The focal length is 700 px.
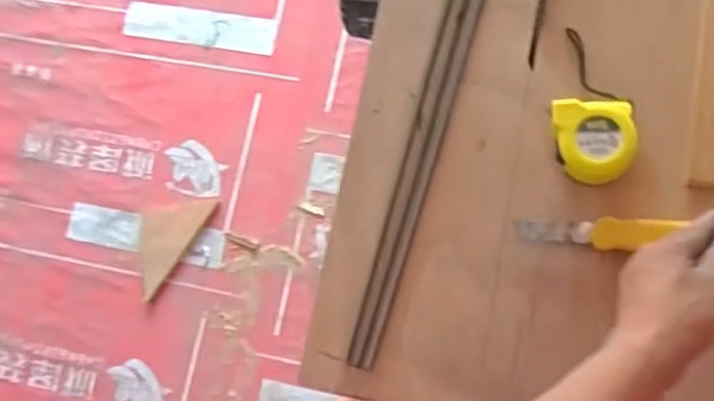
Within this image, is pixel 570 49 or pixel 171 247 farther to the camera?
pixel 171 247

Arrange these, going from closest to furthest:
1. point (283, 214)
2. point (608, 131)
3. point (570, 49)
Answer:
point (608, 131), point (570, 49), point (283, 214)

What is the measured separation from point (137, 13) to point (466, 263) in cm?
133.9

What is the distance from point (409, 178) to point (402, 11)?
0.164 m

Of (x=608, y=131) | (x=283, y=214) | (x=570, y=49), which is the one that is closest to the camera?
(x=608, y=131)

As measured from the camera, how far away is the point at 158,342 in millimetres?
1585

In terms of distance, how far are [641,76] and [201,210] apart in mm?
1188

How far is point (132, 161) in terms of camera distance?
1.667 metres

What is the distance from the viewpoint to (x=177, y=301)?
62.62 inches

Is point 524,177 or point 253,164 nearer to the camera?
point 524,177

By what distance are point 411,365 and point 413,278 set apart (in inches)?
3.08

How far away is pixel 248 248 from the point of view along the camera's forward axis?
5.115 ft

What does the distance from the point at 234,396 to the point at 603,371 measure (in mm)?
1258

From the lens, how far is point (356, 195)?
655mm

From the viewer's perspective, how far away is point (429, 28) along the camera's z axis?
0.666 metres

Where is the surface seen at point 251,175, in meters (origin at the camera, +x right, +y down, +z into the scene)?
(-0.235, -0.056, 1.600)

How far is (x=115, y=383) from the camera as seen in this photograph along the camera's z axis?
1603 millimetres

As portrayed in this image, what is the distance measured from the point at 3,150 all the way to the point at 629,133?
154.4 centimetres

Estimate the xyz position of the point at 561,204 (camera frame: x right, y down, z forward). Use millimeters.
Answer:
(184, 4, 612)

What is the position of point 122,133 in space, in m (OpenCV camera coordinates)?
(-0.537, -0.155, 1.671)

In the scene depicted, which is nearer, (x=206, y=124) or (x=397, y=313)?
(x=397, y=313)

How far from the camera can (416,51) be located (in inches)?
26.15

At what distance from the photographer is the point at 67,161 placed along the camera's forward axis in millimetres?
1695
